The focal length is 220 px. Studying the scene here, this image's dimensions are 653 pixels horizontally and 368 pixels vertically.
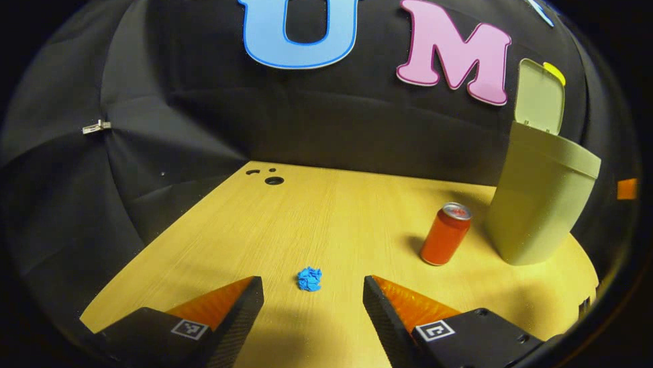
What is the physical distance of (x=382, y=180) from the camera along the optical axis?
636mm

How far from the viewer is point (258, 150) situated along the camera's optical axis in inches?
25.59

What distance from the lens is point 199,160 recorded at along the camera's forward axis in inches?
24.83

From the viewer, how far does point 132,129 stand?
450 mm

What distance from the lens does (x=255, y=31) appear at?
40.7 cm

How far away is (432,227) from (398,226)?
103mm

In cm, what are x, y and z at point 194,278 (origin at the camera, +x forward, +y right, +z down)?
(24.5, -19.1, 15.9)

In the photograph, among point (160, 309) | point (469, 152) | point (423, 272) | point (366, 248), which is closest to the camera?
point (160, 309)

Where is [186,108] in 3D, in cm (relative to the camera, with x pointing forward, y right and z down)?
(54.8, -44.4, -28.1)

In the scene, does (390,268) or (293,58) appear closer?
(390,268)

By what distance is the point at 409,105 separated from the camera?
512mm

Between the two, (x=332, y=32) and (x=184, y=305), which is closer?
(x=184, y=305)

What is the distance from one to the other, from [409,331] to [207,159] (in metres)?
0.734

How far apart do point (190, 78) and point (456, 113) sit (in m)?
0.793

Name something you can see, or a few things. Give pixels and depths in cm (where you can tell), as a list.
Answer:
- metal clip (94, 128)
- small blue crumpled paper (309, 279): 27.6 cm
- wooden desktop (316, 219): 42.9 cm
- bin (541, 206)
- orange pop can (445, 234): 29.5 cm

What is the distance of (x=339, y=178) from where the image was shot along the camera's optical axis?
62.6 centimetres

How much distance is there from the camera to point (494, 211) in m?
0.388

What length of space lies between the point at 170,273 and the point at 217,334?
26.9 centimetres
